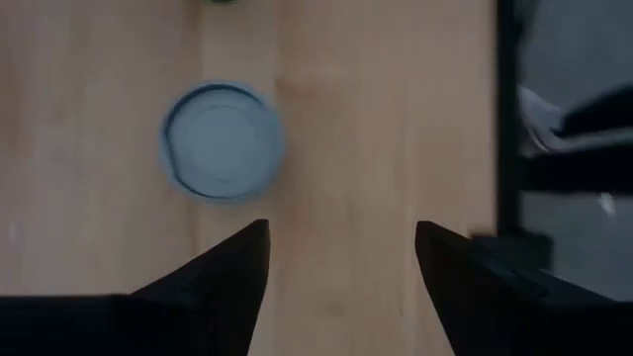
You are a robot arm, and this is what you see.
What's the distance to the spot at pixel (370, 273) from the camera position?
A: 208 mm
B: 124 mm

A

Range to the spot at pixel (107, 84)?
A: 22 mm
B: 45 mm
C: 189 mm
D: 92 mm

C

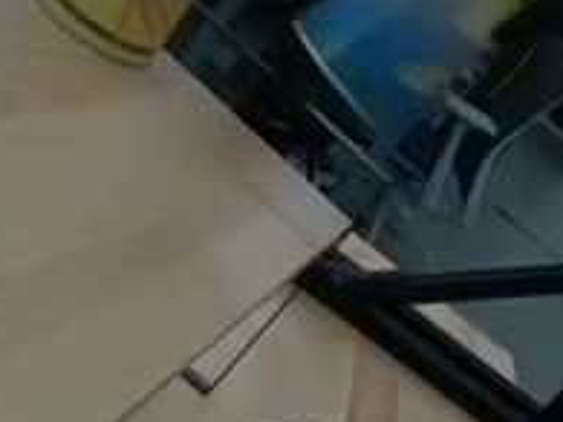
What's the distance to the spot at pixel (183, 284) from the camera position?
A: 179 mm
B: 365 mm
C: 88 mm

B

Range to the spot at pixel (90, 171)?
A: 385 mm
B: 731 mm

A

